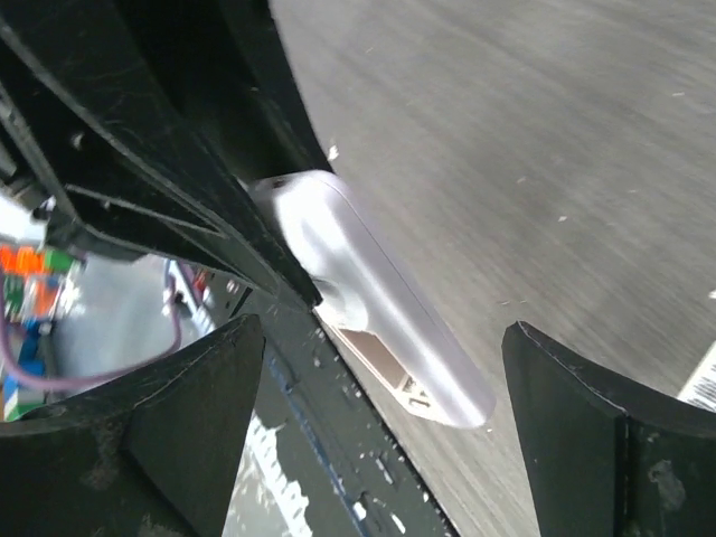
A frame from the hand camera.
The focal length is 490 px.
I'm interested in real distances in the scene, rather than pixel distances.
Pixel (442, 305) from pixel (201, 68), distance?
approximately 0.203 m
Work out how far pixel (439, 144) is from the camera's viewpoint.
approximately 0.315 m
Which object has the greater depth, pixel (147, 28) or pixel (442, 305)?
pixel (442, 305)
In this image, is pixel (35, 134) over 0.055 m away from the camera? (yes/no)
yes
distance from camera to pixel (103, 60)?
approximately 0.104 m
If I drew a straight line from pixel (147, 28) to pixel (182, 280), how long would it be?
approximately 0.416 m
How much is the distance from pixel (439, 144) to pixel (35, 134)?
approximately 0.239 m
